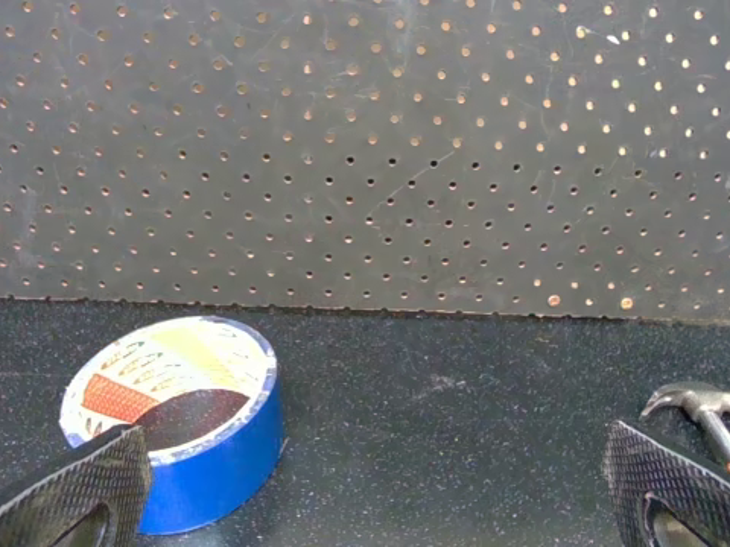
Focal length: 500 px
Which sideways error, left or right from the camera's view, does the gripper have when the tape roll is the reference? Answer in JSON.
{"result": "right"}
If this photo were flipped vertically, would the tape roll appear on the right or left side of the gripper? Answer in JSON.
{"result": "left"}
Suppose a camera move to centre the pegboard at 548,158 is too large. Which side of centre will the pegboard at 548,158 end up on, left or right? Answer in JSON.
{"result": "left"}
